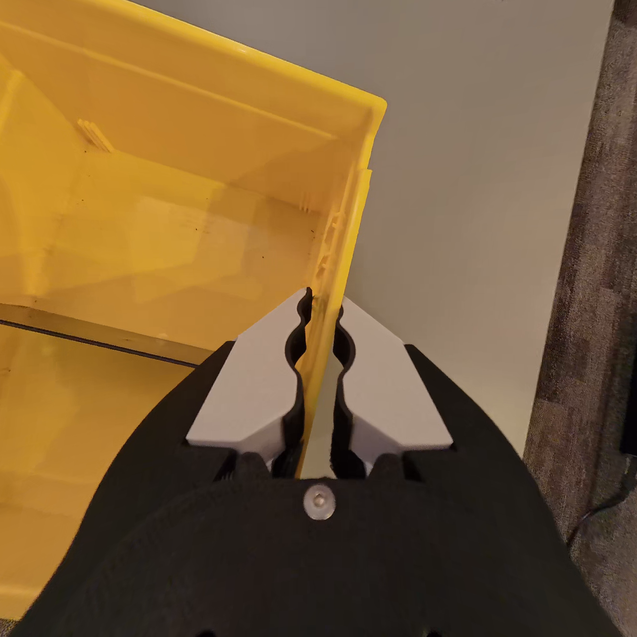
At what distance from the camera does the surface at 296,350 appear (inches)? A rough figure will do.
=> Roughly 4 inches
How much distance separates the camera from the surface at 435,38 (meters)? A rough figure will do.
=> Roughly 0.25 meters
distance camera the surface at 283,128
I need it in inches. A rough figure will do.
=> Roughly 6 inches
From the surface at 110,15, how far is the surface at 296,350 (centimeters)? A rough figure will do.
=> Roughly 16 centimeters
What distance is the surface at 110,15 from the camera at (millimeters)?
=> Roughly 114 millimeters
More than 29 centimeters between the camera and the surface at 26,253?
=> Nope
